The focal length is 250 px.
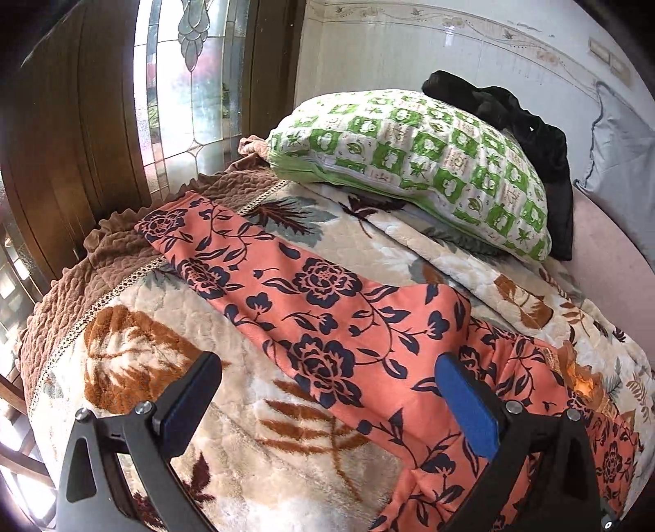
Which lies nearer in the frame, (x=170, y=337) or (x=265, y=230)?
(x=170, y=337)

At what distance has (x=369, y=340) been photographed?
0.22 metres

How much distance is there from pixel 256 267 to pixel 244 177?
223 millimetres

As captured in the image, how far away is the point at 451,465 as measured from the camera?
13.5 cm

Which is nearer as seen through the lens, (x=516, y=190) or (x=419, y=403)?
(x=419, y=403)

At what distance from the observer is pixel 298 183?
42.5 centimetres

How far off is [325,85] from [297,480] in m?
1.10

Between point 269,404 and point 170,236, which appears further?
point 170,236

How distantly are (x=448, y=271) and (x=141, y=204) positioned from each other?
778 millimetres

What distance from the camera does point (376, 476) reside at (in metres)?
0.14

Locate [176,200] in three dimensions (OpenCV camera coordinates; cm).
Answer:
(-22.9, -12.3, 31.9)

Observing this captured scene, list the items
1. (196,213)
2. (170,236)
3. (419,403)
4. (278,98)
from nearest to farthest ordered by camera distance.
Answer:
1. (419,403)
2. (170,236)
3. (196,213)
4. (278,98)

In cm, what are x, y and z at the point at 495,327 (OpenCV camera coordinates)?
(20.6, 5.7, 25.1)

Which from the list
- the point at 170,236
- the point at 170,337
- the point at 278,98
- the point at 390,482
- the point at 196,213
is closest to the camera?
the point at 390,482

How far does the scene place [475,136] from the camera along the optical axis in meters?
0.28

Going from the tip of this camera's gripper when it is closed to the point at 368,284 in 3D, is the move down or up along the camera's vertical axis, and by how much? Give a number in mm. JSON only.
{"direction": "up", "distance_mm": 32}

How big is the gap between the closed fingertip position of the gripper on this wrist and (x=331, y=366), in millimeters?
79

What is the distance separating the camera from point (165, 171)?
0.58 m

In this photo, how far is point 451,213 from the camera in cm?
32.9

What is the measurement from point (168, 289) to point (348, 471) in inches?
9.42

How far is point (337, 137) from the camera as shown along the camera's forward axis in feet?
1.02

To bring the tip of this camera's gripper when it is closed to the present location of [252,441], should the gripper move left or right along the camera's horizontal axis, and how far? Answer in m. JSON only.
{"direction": "left", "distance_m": 0.052}

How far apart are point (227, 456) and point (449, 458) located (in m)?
0.16

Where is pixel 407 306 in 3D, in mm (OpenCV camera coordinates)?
(79, 25, 235)

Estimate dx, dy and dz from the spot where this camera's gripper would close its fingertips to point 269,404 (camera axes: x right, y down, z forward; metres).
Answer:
(-0.043, 0.059, 0.041)

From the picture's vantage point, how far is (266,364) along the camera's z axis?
7.76 inches

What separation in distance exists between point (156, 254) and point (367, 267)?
0.877 ft
